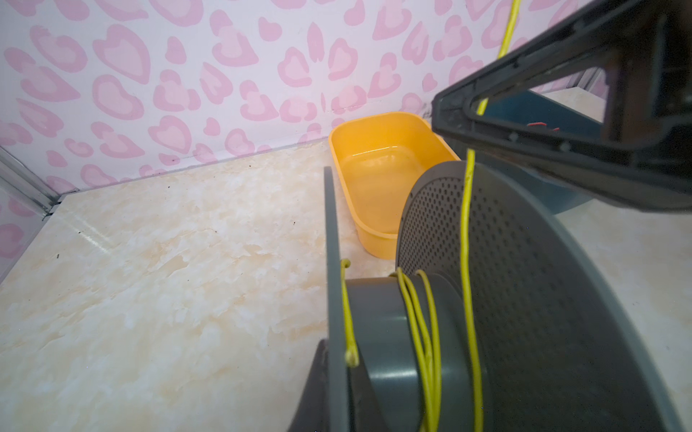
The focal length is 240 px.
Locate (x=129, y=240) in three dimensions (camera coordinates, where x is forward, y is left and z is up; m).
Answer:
(0.387, 0.330, -0.036)

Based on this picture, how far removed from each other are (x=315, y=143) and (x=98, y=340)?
42.9cm

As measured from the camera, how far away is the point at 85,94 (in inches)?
15.97

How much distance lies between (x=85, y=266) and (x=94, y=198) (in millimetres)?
171

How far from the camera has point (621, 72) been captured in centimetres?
8.5

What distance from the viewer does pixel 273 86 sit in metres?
0.455

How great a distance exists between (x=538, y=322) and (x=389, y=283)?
64 mm

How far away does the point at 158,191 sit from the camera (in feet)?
1.496

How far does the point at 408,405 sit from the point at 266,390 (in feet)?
0.659

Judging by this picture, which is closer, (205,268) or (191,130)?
(205,268)

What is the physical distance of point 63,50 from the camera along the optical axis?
364 millimetres

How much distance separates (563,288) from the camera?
0.067m

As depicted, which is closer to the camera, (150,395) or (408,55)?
(150,395)

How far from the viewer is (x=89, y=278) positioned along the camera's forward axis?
0.348 m

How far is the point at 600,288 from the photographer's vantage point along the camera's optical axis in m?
0.059

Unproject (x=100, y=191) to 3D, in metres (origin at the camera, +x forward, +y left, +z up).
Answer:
(0.475, 0.463, 0.045)

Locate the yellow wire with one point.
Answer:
[466,262]

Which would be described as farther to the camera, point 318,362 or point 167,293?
point 167,293
